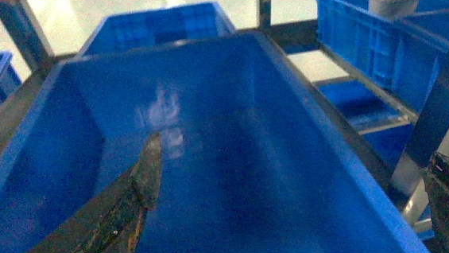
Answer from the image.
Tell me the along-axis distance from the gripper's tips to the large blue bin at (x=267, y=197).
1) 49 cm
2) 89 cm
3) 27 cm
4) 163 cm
3)
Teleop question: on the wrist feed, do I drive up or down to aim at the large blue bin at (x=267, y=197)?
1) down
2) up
1)
